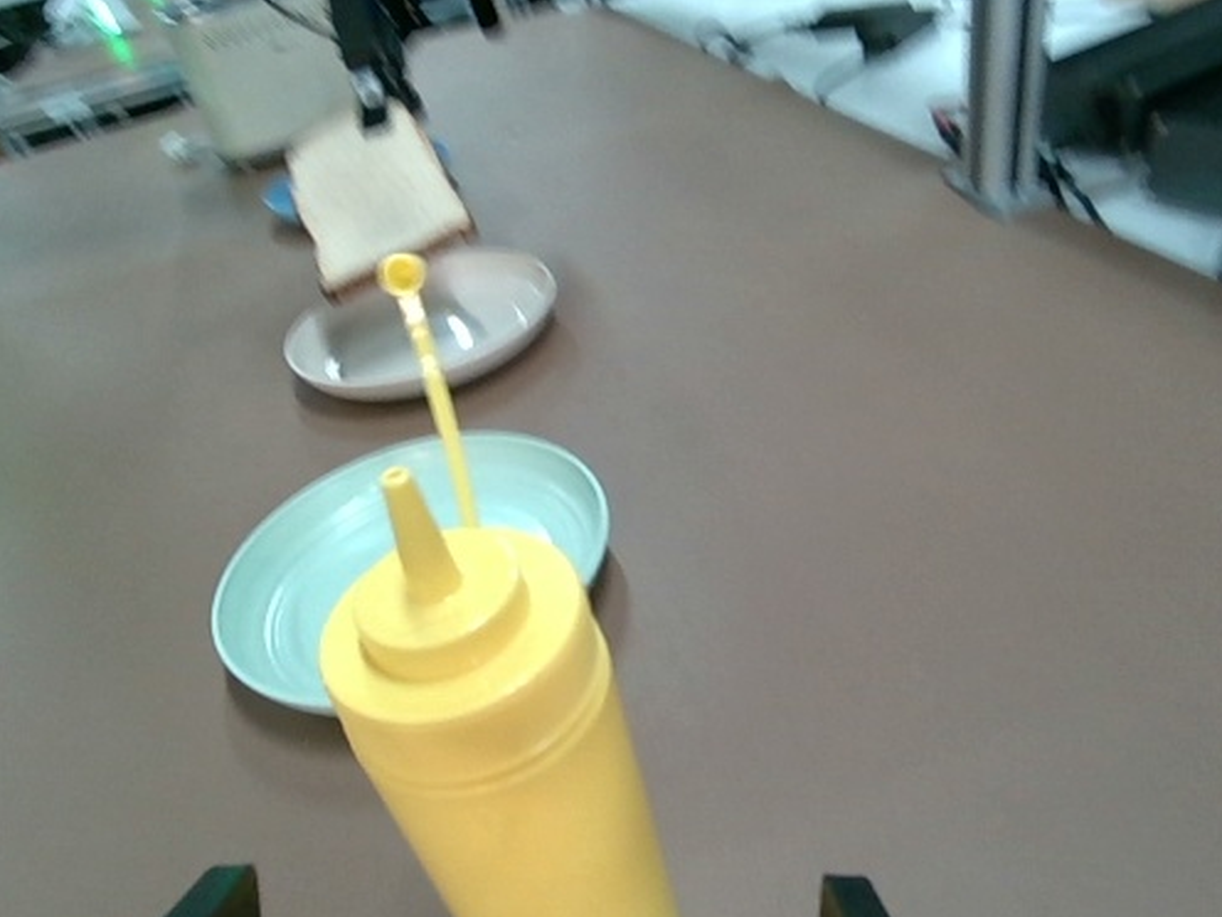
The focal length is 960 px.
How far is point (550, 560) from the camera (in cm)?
21.6
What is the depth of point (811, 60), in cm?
108.8
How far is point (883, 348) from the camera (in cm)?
57.5
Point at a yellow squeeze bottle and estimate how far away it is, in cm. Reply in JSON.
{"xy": [466, 661], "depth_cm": 19.1}
